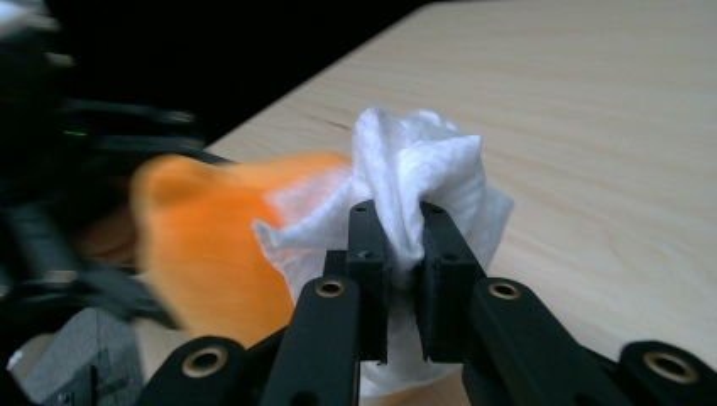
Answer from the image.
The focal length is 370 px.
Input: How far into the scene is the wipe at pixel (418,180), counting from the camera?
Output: Approx. 3.9 in
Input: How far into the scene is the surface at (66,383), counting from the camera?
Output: Approx. 49.4 in
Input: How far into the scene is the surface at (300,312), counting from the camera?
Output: Approx. 2.5 in
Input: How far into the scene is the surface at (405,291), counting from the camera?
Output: Approx. 3.6 in
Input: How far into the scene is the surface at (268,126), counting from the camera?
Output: Approx. 19.1 in
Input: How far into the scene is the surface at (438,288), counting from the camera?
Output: Approx. 2.9 in
